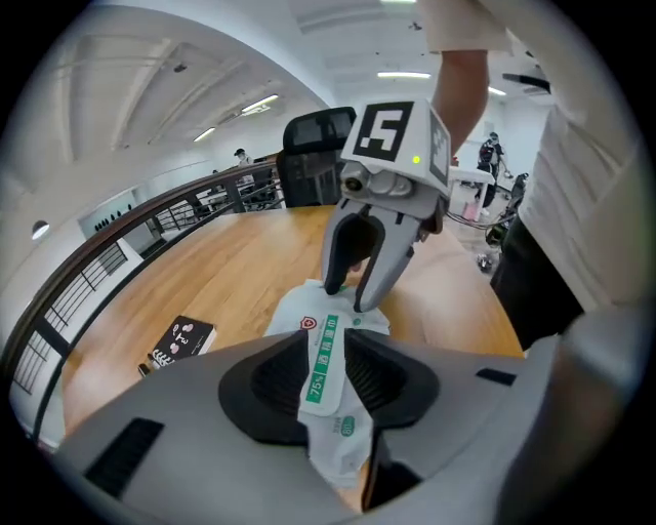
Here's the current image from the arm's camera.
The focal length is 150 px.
black office chair pixel:
<318, 139>
